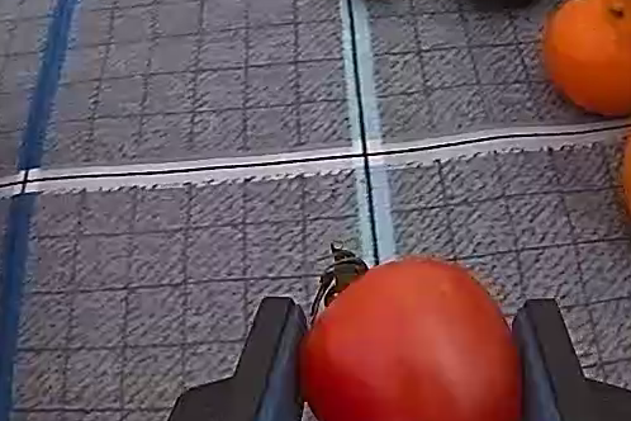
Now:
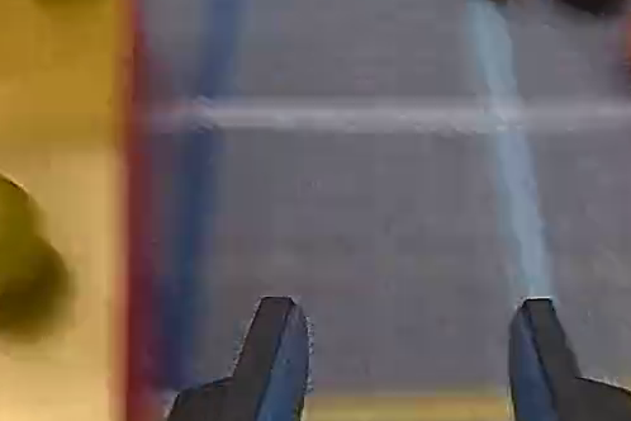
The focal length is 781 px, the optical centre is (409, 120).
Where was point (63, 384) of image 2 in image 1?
out of view
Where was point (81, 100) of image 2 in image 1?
out of view
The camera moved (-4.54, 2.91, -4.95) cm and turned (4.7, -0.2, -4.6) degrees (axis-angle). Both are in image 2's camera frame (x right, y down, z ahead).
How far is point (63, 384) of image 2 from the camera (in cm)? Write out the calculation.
In image 1: out of view, so can't triangulate
Depth: about 19.5 cm
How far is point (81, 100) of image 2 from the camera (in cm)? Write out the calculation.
In image 1: out of view, so can't triangulate
Depth: about 26.6 cm
